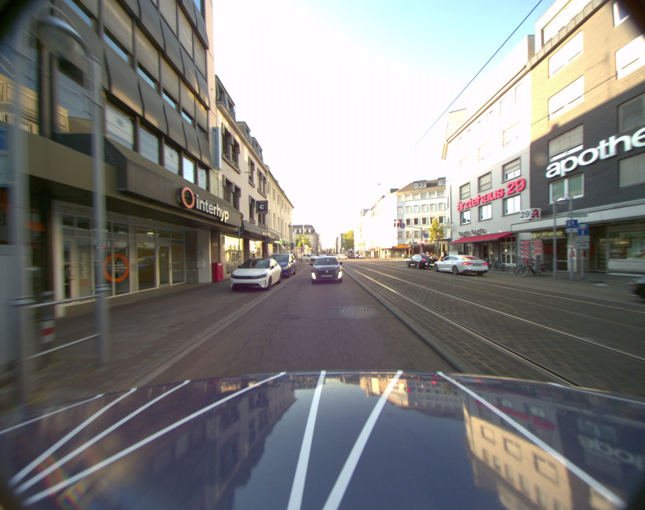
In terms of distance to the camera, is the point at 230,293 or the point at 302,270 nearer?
the point at 230,293

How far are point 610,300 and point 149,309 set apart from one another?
1495 centimetres

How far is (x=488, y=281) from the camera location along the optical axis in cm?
1232

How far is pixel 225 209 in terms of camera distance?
443 inches

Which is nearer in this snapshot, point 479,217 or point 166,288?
point 166,288

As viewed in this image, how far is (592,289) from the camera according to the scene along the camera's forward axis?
9.78 m

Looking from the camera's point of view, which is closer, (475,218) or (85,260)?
(85,260)

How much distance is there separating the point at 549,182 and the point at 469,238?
9.31 metres

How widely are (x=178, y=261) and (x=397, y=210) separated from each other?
51745 millimetres

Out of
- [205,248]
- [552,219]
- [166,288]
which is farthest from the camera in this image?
[552,219]

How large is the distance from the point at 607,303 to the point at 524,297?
2.09 m

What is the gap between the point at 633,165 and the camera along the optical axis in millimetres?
12054

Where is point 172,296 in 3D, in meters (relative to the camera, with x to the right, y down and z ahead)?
(-6.25, 1.63, 9.37)

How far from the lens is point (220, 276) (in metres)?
13.7

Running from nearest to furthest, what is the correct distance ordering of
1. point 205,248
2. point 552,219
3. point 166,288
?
point 166,288, point 205,248, point 552,219

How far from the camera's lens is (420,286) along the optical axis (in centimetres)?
1046

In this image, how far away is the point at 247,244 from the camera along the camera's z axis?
64.4ft

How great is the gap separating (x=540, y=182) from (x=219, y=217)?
22.6 metres

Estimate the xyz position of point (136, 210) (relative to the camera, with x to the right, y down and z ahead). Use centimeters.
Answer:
(-513, -130, 621)

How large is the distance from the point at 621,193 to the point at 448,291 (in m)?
12.9

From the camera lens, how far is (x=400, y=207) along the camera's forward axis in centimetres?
5610

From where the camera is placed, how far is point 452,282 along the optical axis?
11.4 metres

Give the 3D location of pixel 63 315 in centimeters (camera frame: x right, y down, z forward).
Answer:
(-316, 70, 275)
